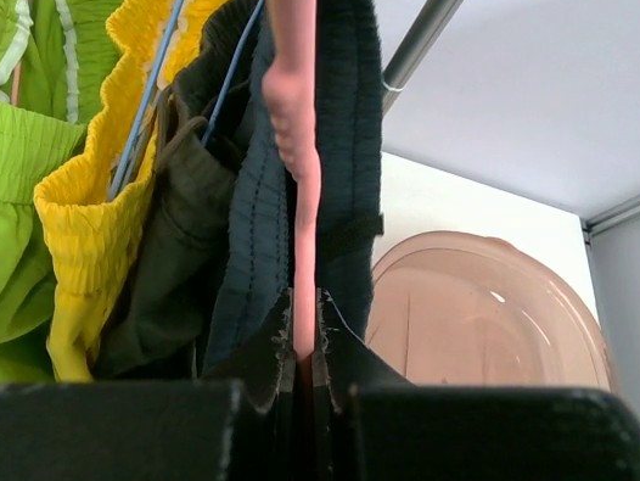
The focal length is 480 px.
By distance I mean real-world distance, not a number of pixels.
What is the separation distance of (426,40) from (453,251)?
1.320ft

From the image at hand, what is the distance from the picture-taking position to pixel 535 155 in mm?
834

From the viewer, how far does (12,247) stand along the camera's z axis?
25.9 cm

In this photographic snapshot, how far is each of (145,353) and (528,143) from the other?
0.745 meters

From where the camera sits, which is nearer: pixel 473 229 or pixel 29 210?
pixel 29 210

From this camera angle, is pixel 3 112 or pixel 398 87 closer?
pixel 3 112

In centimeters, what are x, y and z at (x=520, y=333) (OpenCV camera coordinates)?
(32.4, 15.0, 77.1)

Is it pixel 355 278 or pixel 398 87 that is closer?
pixel 355 278

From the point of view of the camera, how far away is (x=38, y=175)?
25.5cm

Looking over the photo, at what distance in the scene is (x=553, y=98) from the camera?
0.708 m

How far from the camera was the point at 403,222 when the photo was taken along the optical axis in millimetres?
801

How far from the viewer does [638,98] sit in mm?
696

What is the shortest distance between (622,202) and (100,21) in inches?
38.29

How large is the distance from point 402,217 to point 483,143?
0.622 feet

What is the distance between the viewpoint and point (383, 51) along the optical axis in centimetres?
64.7

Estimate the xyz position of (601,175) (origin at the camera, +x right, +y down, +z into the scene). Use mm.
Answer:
(519, -119, 876)

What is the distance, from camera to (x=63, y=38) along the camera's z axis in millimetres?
433

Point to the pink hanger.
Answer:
(292,116)
